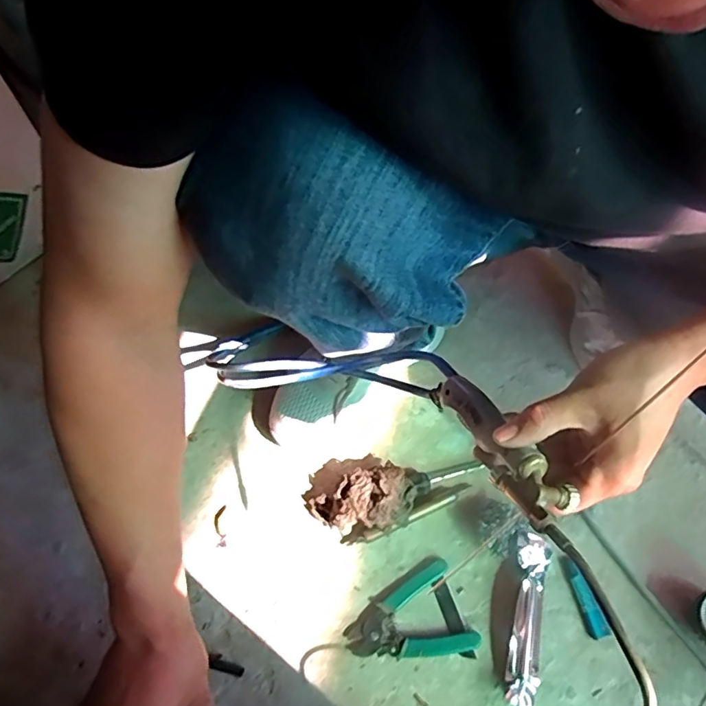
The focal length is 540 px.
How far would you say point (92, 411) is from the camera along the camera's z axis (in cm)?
34.7

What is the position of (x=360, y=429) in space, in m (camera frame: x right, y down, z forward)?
(0.011, 0.097, 0.674)

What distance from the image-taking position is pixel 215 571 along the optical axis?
0.596 meters

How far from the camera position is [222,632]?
22.19 inches

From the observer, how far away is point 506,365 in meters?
0.719

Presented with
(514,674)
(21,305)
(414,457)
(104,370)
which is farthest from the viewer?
(21,305)

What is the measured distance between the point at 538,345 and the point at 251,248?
0.552m

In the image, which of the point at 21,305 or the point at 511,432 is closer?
the point at 511,432

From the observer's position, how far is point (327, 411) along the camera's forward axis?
630mm

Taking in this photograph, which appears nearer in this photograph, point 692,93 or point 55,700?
point 692,93

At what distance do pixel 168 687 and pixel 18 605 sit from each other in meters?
0.283

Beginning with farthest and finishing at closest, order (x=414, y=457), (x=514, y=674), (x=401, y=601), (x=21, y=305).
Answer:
(x=21, y=305) > (x=414, y=457) > (x=401, y=601) > (x=514, y=674)

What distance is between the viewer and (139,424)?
368 millimetres

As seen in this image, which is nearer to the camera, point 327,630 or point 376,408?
point 327,630

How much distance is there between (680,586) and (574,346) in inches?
12.24

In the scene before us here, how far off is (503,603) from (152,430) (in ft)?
1.364

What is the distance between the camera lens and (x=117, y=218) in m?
0.268

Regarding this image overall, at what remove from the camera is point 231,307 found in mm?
744

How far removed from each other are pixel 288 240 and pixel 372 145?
5.4 centimetres

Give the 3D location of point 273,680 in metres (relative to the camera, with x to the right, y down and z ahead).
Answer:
(-0.081, 0.339, 0.539)

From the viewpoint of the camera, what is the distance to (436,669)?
53.6 cm

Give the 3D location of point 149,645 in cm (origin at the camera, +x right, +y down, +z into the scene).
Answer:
(-15.1, 21.9, 39.7)

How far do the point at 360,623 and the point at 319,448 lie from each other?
0.205 metres
